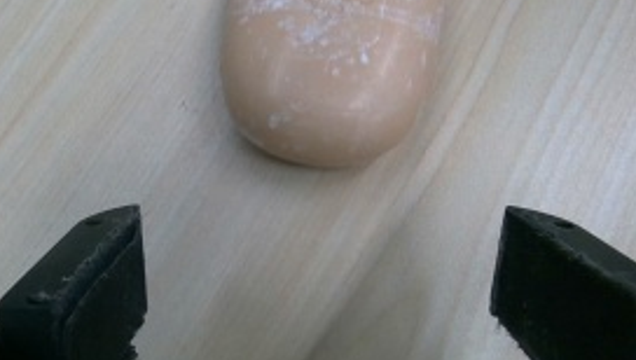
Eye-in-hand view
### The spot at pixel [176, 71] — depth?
From the viewpoint of this photo, the spot at pixel [176, 71] is 15.0 cm away.

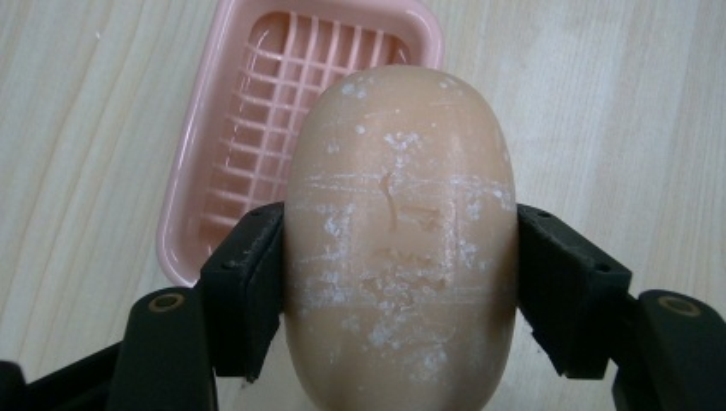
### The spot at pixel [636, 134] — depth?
From the viewpoint of this photo, the spot at pixel [636, 134] is 16.4 cm away.

